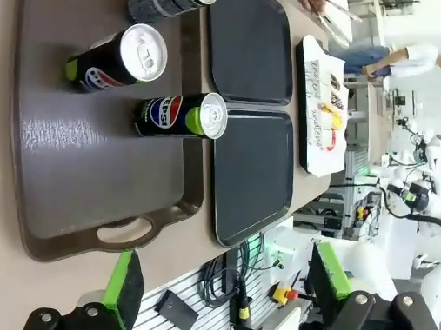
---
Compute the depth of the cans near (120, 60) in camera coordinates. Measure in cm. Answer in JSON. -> {"estimate_cm": 24}
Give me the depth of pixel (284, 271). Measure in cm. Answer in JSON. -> {"estimate_cm": 112}
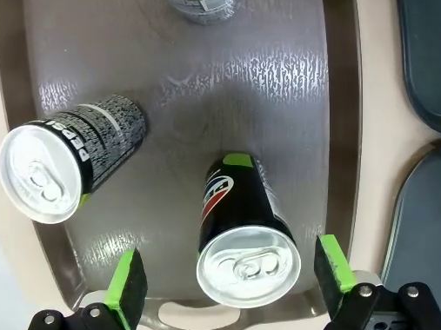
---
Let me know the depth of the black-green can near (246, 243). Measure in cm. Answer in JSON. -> {"estimate_cm": 15}
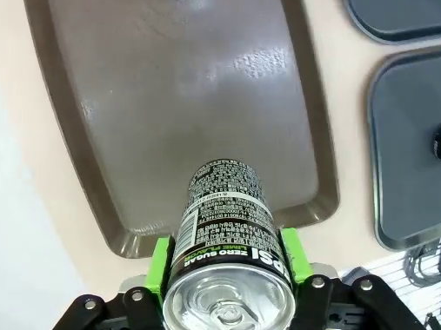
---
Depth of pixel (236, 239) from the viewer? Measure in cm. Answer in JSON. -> {"estimate_cm": 12}
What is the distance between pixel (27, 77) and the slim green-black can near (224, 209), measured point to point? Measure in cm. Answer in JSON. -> {"estimate_cm": 33}
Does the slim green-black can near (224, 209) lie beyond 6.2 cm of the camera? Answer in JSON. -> {"estimate": true}
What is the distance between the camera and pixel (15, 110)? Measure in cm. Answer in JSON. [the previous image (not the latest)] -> {"estimate_cm": 23}
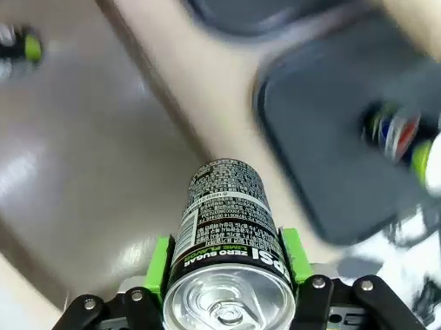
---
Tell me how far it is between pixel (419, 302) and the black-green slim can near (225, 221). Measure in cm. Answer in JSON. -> {"estimate_cm": 81}
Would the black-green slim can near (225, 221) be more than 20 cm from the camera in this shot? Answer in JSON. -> {"estimate": false}
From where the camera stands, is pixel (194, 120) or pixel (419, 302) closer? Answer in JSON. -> {"estimate": "pixel (194, 120)"}
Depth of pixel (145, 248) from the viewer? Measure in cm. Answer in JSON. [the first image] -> {"estimate_cm": 43}
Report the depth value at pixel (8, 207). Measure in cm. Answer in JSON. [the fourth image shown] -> {"estimate_cm": 31}
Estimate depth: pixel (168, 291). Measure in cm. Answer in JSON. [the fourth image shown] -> {"estimate_cm": 11}
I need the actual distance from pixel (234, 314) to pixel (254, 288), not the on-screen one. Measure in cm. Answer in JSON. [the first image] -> {"estimate_cm": 13}
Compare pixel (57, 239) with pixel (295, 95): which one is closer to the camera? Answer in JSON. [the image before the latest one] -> {"estimate": "pixel (295, 95)"}
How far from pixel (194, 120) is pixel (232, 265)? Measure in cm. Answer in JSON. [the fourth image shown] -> {"estimate_cm": 21}
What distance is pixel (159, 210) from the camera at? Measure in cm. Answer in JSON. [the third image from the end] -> {"estimate_cm": 27}
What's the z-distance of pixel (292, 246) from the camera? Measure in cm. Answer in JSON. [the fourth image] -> {"estimate_cm": 13}
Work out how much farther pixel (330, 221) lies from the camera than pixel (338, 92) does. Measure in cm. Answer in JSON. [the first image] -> {"estimate_cm": 172}
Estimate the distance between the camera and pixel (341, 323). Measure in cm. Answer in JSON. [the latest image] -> {"estimate_cm": 10}
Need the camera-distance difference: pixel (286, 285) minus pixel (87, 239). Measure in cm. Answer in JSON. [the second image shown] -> {"estimate_cm": -13}
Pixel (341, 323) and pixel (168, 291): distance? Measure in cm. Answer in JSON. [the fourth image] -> {"estimate_cm": 6}
